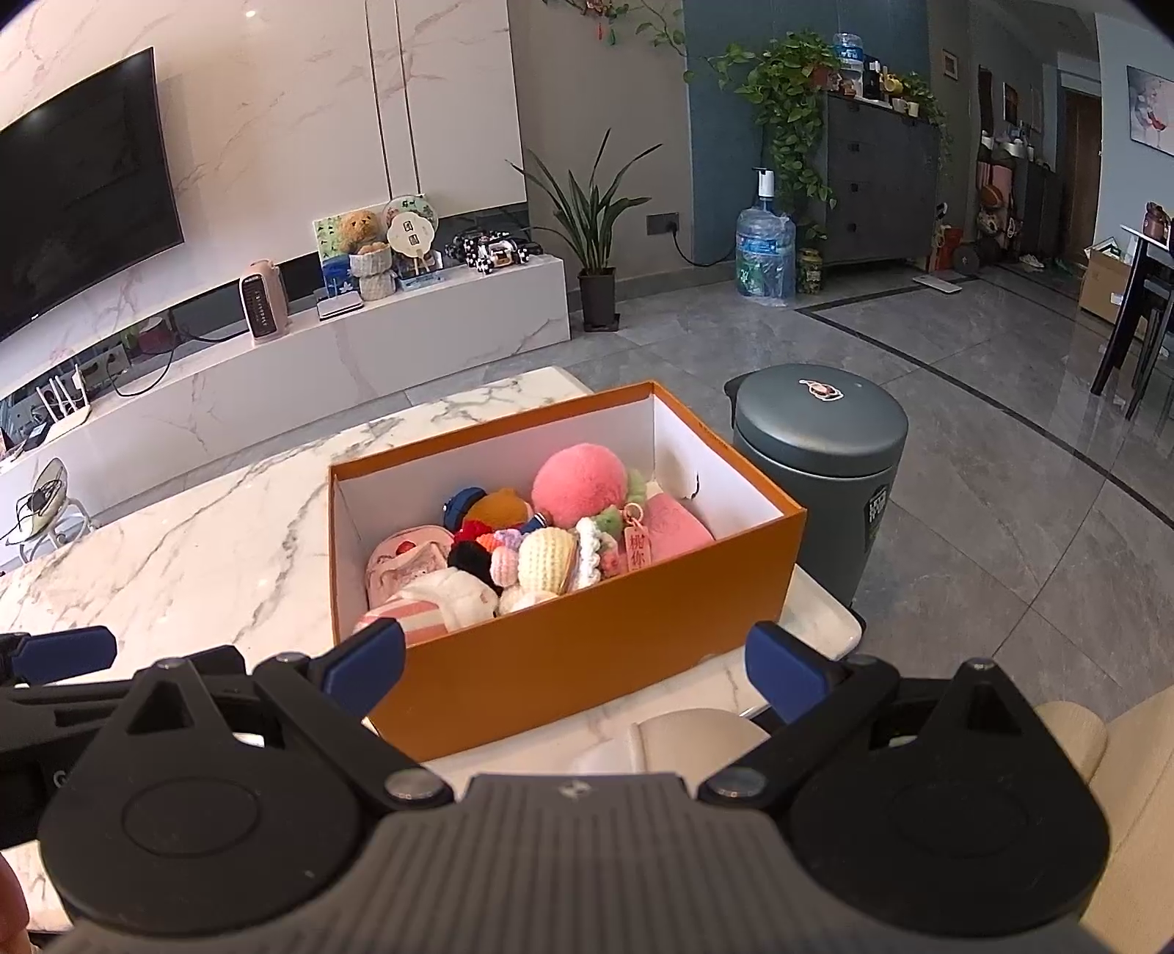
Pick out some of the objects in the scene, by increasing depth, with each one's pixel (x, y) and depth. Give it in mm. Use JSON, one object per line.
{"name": "orange storage box", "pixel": [573, 653], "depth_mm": 316}
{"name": "pink plush ball", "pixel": [579, 481], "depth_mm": 429}
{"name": "gray trash can", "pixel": [833, 439], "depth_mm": 611}
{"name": "teddy bear", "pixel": [357, 228], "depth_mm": 1492}
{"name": "potted plant", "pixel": [785, 83], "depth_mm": 1759}
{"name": "potted plant", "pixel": [587, 217], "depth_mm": 1759}
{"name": "large water bottle", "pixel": [765, 259], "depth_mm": 2057}
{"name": "dark gray cabinet", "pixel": [879, 164], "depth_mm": 2061}

